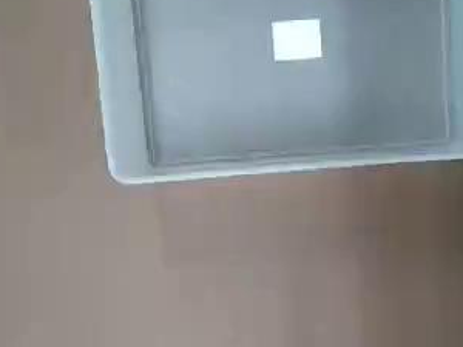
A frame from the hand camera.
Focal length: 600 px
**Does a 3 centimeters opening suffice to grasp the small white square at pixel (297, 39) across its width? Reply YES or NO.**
NO.

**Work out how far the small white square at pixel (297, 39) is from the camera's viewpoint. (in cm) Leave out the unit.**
57.2

